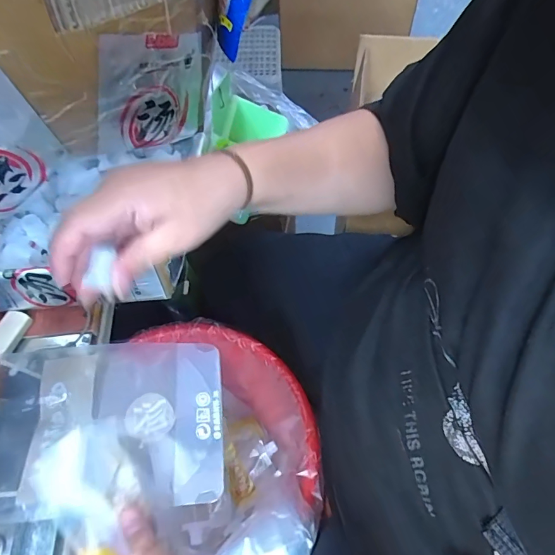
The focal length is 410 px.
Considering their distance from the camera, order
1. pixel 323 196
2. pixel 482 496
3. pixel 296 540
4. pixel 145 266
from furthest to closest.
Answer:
pixel 296 540 → pixel 323 196 → pixel 145 266 → pixel 482 496

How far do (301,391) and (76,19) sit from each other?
18.13 inches

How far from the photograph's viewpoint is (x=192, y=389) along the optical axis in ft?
1.03

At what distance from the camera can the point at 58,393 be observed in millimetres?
298

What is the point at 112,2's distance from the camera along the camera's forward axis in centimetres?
32.0

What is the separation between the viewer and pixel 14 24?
0.947 ft

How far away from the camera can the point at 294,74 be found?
1.74 meters

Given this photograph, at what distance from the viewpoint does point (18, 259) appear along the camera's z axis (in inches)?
15.83

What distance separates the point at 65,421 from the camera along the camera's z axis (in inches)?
11.39

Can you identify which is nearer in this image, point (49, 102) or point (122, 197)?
point (122, 197)

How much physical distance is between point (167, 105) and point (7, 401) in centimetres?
30.9

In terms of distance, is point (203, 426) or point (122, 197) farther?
point (203, 426)

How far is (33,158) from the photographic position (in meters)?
0.36

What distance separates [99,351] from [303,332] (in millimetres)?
314

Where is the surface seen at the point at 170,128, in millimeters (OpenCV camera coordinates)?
(-117, -164, 446)

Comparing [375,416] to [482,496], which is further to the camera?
[375,416]

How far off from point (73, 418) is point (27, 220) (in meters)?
0.23

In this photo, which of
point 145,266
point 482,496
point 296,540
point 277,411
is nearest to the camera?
point 482,496

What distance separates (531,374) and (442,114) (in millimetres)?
191

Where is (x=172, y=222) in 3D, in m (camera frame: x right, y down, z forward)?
(-0.072, -0.038, 0.280)

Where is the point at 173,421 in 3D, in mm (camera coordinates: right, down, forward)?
(-77, 107, 299)

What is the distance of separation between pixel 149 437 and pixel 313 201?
23.5 cm

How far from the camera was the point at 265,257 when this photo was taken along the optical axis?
1.753ft
